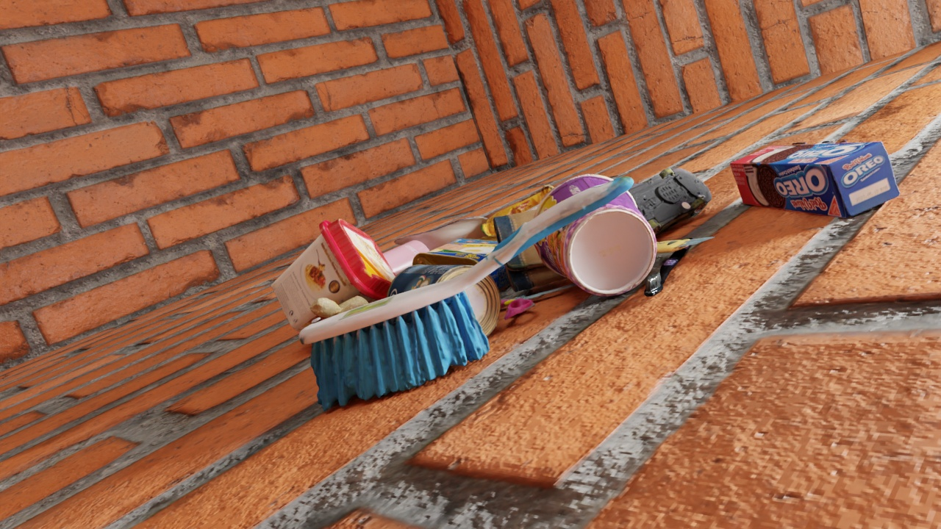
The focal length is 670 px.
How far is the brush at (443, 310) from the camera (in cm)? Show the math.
Edge pixels: (302, 342), (632, 180)
True size across the view: about 30.7 cm
Apparent size = sqrt((632 - 302)^2 + (342 - 180)^2) = 368 px
Distance = focal length * true size / apparent size = 670 * 30.7 / 368 = 55.9 cm
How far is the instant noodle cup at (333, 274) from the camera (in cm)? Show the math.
Edge pixels: (276, 296), (378, 247)
True size across the view: about 14.3 cm
Apparent size = sqrt((378 - 276)^2 + (296 - 247)^2) = 113 px
Distance = focal length * true size / apparent size = 670 * 14.3 / 113 = 84.8 cm
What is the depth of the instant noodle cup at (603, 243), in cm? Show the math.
Edge pixels: (596, 174), (596, 295)
True size across the view: about 11.5 cm
Apparent size = 295 - 174 = 121 px
Distance = focal length * true size / apparent size = 670 * 11.5 / 121 = 63.7 cm
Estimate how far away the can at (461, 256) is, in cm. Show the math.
Edge pixels: (414, 257), (510, 285)
True size across the view: about 12.0 cm
Apparent size = sqrt((510 - 414)^2 + (285 - 257)^2) = 100 px
Distance = focal length * true size / apparent size = 670 * 12.0 / 100 = 80.4 cm
